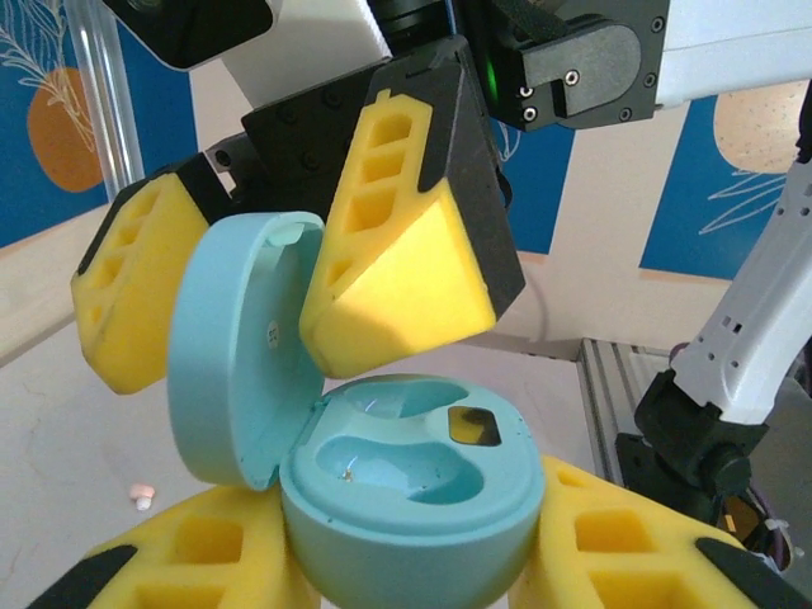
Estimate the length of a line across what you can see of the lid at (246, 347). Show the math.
Actual size ≈ 4.0 cm
Edge pixels: (246, 215), (246, 486)
Apparent size = 486 - 215 = 271 px
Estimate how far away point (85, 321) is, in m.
0.12
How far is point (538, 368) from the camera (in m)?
0.68
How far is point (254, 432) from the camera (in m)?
0.07
